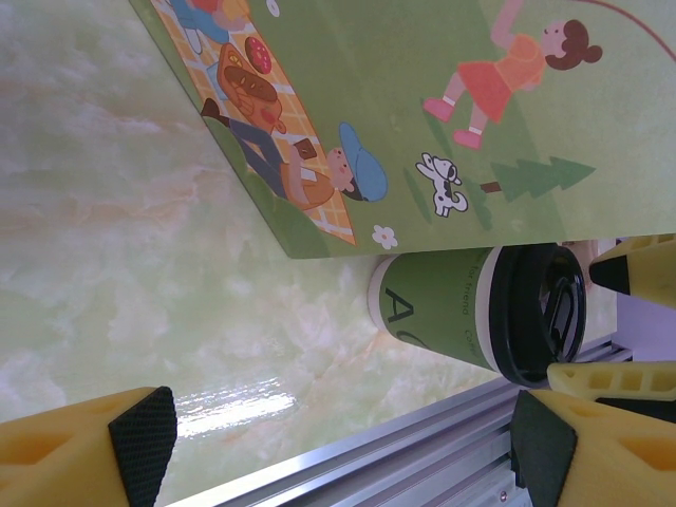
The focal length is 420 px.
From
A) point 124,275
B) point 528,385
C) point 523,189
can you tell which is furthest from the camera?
point 528,385

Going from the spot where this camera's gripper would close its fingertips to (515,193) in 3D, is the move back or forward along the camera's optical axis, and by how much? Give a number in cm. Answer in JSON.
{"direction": "forward", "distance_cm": 2.9}

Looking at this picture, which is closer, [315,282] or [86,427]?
[86,427]

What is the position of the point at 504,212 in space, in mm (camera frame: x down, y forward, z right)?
(-13, 131, 53)

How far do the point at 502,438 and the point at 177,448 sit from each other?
342 mm

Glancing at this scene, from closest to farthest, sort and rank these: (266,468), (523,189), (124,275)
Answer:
(523,189)
(124,275)
(266,468)

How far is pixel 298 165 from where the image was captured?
19.0cm

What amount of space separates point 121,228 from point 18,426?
0.142m

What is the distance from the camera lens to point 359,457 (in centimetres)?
29.7

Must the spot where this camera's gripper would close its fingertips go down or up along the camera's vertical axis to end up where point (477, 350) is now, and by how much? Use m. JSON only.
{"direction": "down", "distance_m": 0.023}

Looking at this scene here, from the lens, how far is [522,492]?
1.446 ft

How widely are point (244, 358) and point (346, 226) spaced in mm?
103

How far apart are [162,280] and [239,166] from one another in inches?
2.88

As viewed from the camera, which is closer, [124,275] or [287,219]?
[124,275]

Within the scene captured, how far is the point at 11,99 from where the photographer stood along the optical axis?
0.170 meters

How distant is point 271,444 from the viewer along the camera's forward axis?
0.818 feet

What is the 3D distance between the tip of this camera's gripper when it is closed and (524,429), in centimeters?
4.0

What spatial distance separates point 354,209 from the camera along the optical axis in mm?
183

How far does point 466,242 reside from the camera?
150 millimetres

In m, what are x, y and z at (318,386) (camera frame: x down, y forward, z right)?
(0.087, 0.272, -0.013)

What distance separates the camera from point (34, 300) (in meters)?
0.175

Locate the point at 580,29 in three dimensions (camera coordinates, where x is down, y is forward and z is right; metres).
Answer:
(-0.048, 0.088, 0.052)

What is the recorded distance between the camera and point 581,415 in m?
0.074

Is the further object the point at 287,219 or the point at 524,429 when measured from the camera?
the point at 287,219

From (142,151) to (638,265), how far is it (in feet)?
0.889

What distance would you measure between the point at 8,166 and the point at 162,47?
0.090 m

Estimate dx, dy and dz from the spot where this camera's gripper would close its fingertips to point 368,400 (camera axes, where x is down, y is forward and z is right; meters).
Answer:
(0.078, 0.206, 0.021)
